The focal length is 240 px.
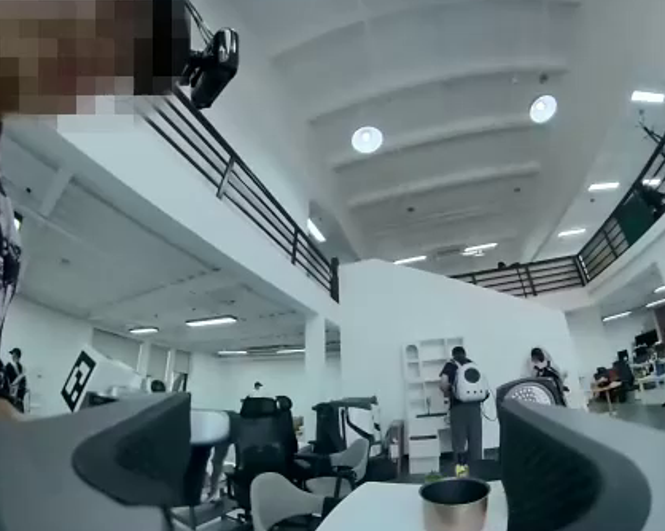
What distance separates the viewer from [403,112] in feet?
15.288

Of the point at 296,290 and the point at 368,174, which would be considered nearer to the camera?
the point at 296,290

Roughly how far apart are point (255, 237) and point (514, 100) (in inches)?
239.24

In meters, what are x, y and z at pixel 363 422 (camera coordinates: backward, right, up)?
(-2.488, 0.364, -1.858)

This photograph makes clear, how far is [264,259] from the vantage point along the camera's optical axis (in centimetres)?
264.9

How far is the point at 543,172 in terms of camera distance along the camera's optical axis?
520.4cm

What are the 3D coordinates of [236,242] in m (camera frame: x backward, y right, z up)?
(-2.250, -0.931, 0.232)

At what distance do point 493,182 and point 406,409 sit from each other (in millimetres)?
6344

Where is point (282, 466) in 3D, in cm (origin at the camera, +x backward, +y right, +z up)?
(-165.1, -45.0, -173.2)

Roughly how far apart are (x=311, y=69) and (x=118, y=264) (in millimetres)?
4541

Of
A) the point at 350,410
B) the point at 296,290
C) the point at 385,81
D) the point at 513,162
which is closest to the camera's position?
the point at 350,410

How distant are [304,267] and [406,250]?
595.2 cm

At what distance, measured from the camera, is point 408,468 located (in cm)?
258.2

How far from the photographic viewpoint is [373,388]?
364.9 centimetres

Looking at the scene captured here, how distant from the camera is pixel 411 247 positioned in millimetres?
8731

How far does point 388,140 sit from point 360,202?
2018 millimetres

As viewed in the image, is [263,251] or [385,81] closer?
[263,251]

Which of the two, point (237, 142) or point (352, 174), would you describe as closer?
point (237, 142)

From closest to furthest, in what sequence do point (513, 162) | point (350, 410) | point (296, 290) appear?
point (350, 410)
point (296, 290)
point (513, 162)

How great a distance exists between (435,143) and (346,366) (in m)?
5.443

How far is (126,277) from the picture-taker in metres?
2.859

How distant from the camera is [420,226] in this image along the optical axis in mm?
7723

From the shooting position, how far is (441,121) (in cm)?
478.3
